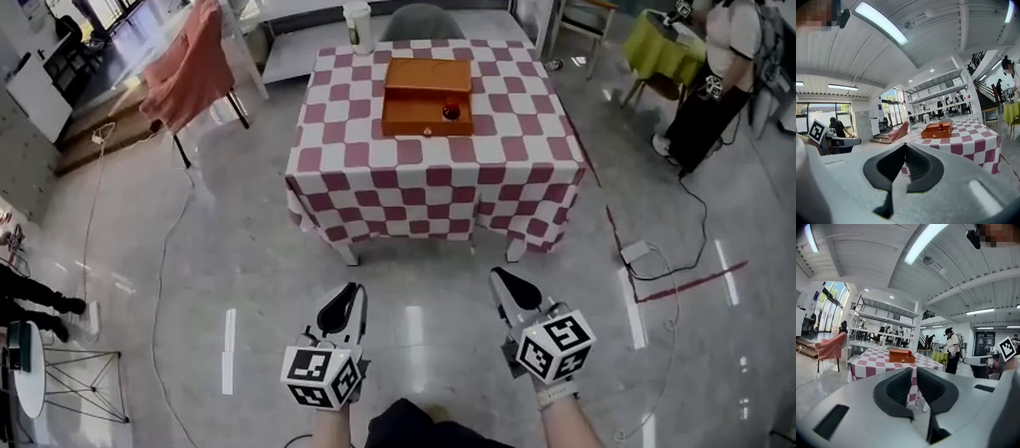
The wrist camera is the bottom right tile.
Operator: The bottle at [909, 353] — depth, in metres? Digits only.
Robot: 0.60
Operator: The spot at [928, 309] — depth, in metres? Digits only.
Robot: 3.09
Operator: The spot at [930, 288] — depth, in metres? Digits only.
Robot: 1.99
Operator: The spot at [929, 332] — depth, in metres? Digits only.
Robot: 6.00
